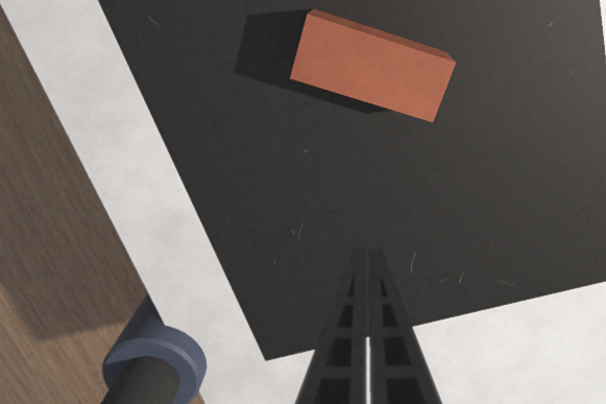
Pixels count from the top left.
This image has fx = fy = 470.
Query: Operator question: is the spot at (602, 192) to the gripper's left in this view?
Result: no
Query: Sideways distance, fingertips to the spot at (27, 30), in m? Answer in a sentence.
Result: In the left-right direction, the spot at (27, 30) is displaced from the claw by 0.247 m left.
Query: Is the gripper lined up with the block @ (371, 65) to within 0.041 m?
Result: yes
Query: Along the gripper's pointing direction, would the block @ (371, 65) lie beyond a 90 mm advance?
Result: yes
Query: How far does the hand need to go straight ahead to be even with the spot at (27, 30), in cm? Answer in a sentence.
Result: Projected onto the approach axis, the distance from the fingertips to the spot at (27, 30) comes to 23.5 cm.
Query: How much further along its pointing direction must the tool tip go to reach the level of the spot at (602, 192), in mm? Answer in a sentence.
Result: The spot at (602, 192) lies ahead of the gripper tips, along the gripper axis, by 242 mm.
